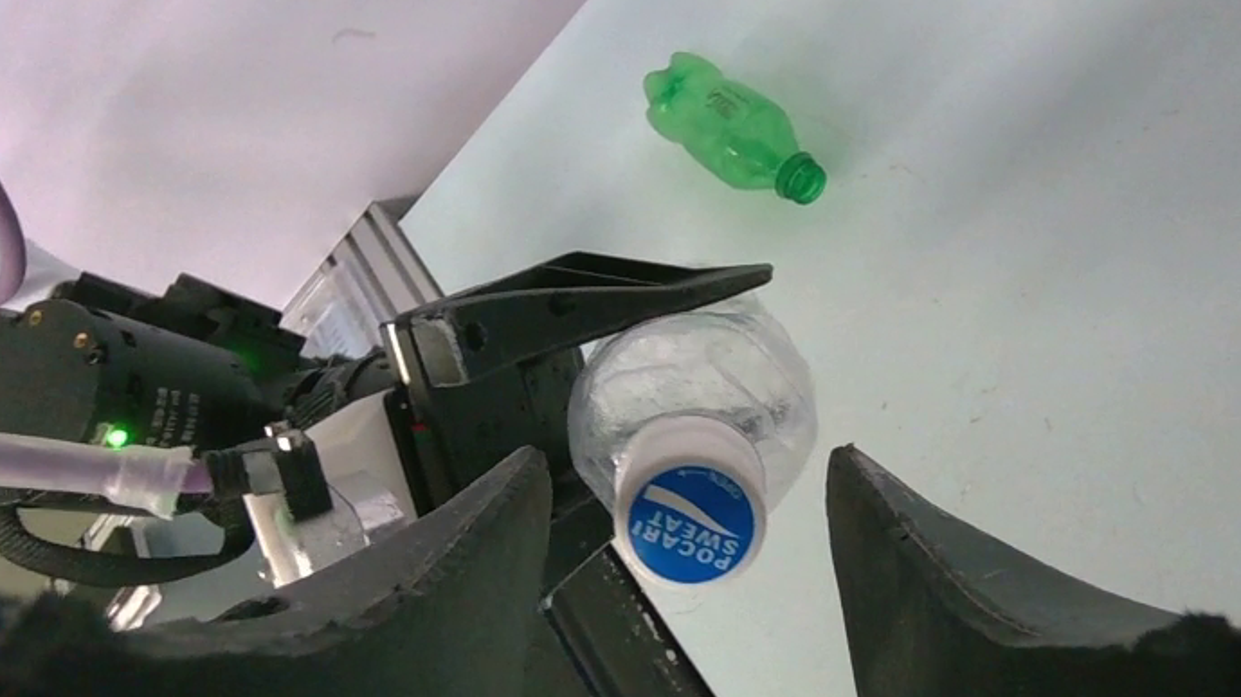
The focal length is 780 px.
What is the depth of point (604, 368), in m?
0.223
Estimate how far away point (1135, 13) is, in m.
0.452
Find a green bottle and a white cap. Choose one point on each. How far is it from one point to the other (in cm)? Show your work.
Green bottle: pixel (712, 116), depth ≈ 50.9 cm
White cap: pixel (690, 499), depth ≈ 14.4 cm
Difference across the image ≈ 19.2 cm
Depth difference = 50.9 − 14.4 = 36.5 cm
Total distance = √(difference across the image² + depth difference²) = √(19.2² + 36.5²) = 41.2 cm
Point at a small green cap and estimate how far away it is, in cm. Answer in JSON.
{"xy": [802, 175], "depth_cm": 48.8}
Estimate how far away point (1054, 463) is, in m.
0.402
